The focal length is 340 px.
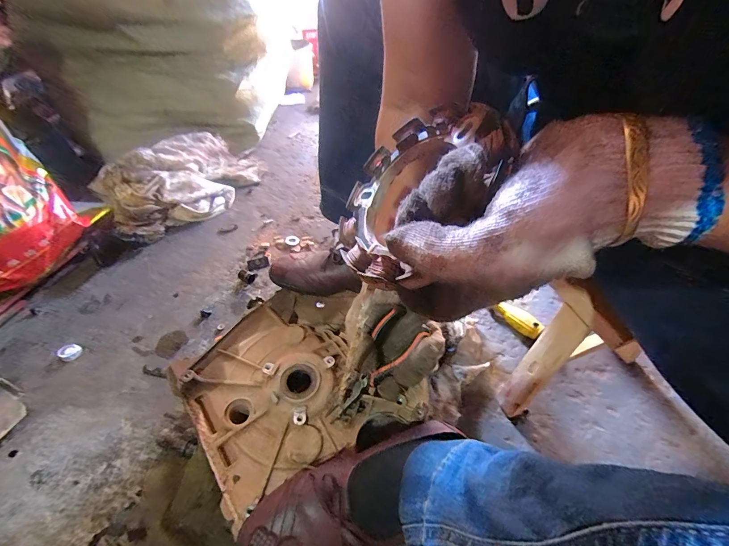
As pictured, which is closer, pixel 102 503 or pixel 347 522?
pixel 347 522

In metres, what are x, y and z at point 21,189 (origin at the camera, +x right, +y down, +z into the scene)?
(-0.637, -0.155, 0.626)

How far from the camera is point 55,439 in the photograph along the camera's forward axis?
51.1 cm

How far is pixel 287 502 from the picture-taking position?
0.311 meters

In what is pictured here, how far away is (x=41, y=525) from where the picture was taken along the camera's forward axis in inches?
17.32

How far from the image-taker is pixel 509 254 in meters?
0.134

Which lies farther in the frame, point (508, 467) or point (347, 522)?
point (347, 522)

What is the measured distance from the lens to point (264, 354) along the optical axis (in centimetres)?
45.4

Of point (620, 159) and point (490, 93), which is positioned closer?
point (620, 159)

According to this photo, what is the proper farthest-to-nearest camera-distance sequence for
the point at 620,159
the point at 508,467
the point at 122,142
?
the point at 122,142, the point at 508,467, the point at 620,159

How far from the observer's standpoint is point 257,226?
2.642 ft

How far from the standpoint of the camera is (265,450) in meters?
0.375

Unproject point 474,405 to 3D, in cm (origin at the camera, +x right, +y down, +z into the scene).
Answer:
(17.2, 20.8, 52.7)

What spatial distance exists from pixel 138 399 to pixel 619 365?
79.9cm

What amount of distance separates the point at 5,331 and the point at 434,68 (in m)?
0.843

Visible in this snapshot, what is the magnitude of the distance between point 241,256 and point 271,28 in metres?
0.722

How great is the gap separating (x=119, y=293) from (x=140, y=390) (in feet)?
0.795

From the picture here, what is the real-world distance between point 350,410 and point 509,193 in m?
0.341

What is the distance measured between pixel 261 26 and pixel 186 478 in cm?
107.2

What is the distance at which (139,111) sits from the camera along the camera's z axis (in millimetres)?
871

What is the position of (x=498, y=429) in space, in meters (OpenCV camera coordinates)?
(0.201, 0.235, 0.505)

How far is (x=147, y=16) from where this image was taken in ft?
2.558

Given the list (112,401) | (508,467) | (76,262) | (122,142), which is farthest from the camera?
(122,142)
